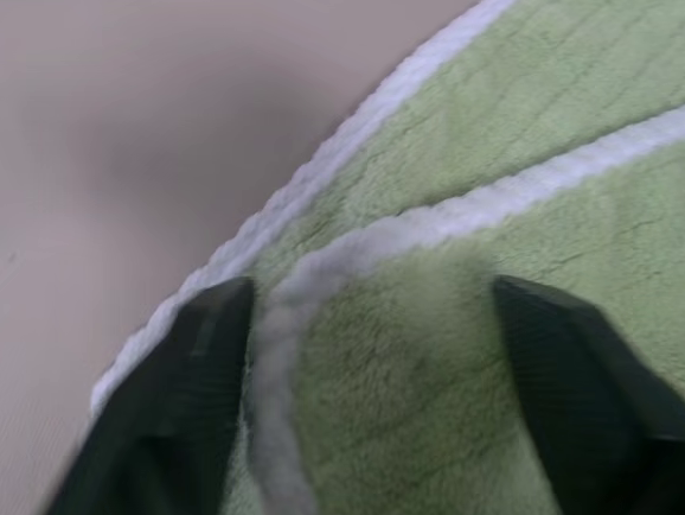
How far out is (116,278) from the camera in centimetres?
10.1

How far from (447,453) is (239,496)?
0.039m

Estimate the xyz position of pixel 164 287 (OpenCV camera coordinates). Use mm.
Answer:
(-38, 7, 100)

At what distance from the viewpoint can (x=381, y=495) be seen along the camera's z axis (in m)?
0.086

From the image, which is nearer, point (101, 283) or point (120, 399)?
point (120, 399)

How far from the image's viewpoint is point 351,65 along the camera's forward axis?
0.402ft

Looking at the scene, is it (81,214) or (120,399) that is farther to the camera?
(81,214)

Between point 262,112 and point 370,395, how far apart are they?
0.073m

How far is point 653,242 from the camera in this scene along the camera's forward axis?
111 millimetres

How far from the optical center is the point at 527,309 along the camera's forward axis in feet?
0.273

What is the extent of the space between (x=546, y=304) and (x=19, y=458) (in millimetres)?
102

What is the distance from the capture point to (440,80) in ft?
0.389

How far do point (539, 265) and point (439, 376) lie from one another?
35mm

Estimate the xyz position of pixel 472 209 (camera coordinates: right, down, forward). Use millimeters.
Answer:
(30, -11, 107)

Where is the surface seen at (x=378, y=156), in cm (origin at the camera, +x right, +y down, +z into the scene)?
(0.8, -2.4, 10.8)

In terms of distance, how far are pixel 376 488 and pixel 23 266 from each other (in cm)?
8.7

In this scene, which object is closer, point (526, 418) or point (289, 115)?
point (526, 418)

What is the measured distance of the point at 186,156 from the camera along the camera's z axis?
0.111m

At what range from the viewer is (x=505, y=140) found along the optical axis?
115 mm

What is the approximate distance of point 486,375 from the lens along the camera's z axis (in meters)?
0.096

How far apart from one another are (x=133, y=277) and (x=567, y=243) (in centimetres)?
9.8
